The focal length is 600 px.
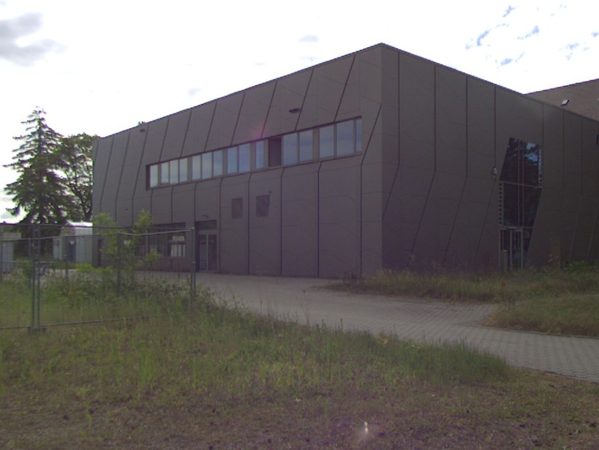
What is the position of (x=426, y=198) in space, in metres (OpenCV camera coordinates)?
(5.86, -1.18, 28.14)

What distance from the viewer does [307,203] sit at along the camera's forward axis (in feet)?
96.6

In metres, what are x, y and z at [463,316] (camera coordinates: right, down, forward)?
(3.66, 1.97, 13.51)

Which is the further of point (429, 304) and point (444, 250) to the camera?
point (444, 250)

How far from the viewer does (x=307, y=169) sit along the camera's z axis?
2956 cm

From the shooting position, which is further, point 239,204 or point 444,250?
point 239,204

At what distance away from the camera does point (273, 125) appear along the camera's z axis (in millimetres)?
31556

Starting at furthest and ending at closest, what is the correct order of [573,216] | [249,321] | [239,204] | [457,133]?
[573,216], [239,204], [457,133], [249,321]

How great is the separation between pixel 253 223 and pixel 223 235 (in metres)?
2.82

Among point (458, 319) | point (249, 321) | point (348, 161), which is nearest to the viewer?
point (249, 321)

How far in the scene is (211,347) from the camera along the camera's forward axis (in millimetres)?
8925

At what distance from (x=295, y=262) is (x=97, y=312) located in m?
18.0

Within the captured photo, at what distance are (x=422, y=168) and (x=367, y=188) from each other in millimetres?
3117

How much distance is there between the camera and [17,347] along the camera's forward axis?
8980 millimetres

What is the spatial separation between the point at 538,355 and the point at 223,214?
27094 millimetres

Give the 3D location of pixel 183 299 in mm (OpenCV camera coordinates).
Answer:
(-2646, 1632, 13624)

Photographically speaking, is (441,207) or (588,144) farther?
(588,144)

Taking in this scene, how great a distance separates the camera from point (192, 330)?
10.3 m

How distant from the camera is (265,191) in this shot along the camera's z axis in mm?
31851

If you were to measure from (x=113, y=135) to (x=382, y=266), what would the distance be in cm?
2721

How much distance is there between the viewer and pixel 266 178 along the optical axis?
31.8 m

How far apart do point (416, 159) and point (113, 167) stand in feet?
85.4

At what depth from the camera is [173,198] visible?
1522 inches
